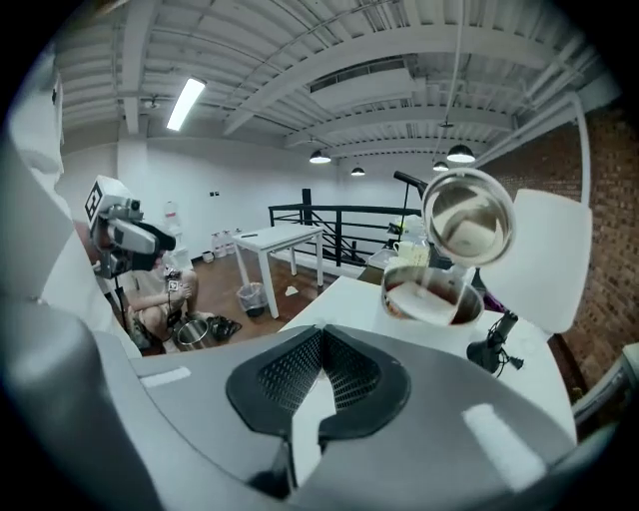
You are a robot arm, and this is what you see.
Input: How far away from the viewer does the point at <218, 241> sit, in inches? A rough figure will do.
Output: 125 inches.
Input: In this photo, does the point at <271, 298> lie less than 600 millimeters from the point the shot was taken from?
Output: no
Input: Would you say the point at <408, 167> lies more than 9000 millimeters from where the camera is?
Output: no
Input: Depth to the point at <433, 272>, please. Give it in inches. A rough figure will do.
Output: 8 inches from the camera.
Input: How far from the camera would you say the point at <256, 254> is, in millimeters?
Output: Roughly 3300 millimeters.
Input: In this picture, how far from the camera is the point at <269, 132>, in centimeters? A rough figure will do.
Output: The point at <269, 132> sits about 352 centimeters away.
